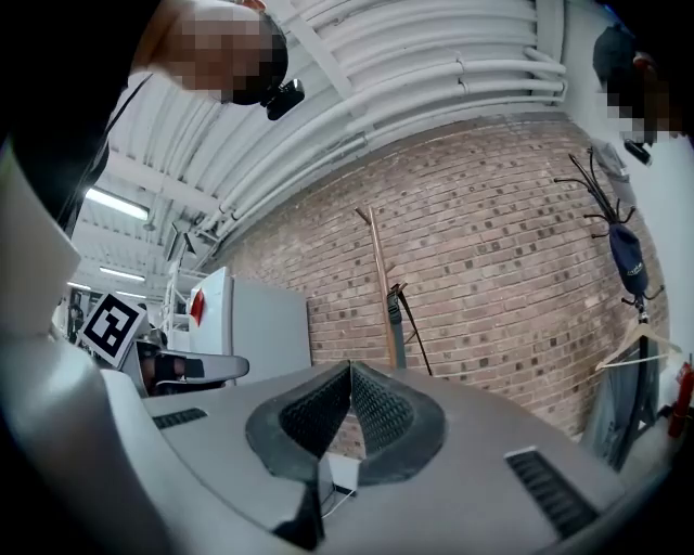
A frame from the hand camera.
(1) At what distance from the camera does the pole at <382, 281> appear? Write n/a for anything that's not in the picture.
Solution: 58.5 cm.
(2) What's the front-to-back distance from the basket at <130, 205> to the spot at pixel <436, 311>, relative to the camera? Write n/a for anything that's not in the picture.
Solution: n/a
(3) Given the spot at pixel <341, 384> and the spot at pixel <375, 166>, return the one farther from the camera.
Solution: The spot at pixel <375, 166>.
